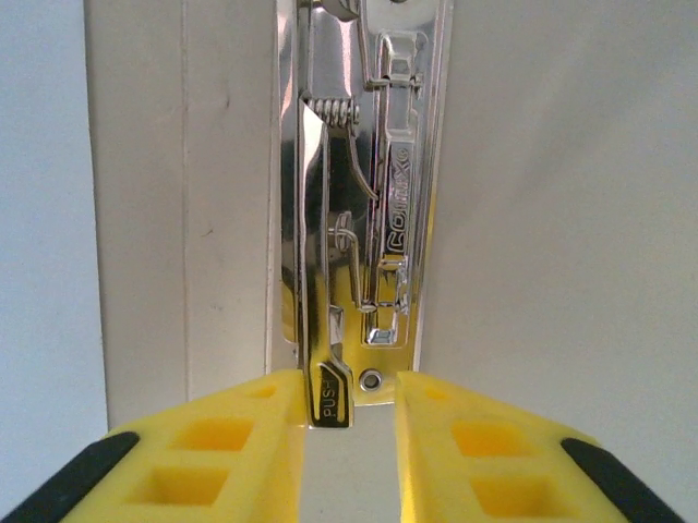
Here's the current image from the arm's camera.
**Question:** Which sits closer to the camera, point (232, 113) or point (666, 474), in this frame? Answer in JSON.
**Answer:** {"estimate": "point (232, 113)"}

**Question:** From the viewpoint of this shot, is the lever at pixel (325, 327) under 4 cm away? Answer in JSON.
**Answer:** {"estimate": false}

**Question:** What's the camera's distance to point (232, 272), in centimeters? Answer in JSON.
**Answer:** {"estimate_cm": 9.9}

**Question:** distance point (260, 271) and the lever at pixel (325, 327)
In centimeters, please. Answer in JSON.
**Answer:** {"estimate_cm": 2.2}

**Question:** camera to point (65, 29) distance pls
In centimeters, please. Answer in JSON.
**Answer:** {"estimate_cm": 8.6}

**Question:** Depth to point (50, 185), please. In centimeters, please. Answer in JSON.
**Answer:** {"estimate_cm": 9.1}

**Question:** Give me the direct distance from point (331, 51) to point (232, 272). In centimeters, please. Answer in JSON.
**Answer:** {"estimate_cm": 5.2}

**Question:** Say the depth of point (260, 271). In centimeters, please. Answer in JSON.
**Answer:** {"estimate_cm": 10.0}

